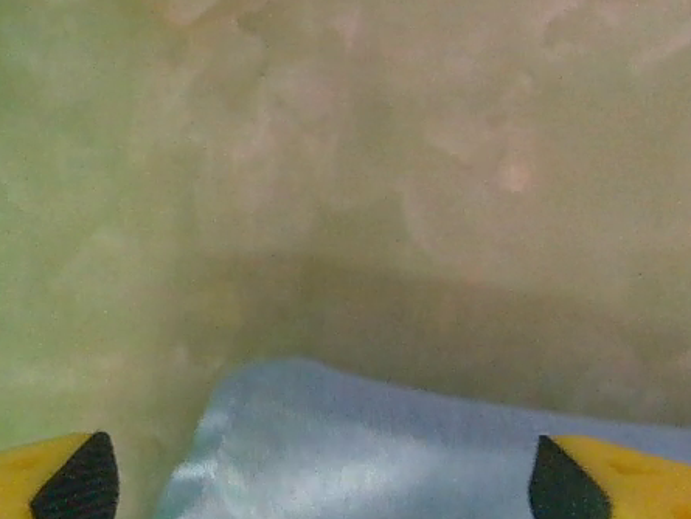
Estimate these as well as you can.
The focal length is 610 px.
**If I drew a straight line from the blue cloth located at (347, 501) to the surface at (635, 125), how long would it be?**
roughly 11.1 cm

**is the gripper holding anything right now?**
no, the two fingers are wide apart with nothing gripped between them.

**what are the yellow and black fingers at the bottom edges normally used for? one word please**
gripping

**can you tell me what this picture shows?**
a shiny light blue piece of material lies on a mottled brownish-green surface, with yellow and black gripper fingertips at the bottom corners.

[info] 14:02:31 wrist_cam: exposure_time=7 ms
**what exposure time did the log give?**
the log gave an exposure time of 7 ms.

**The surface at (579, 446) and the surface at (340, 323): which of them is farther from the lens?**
the surface at (340, 323)

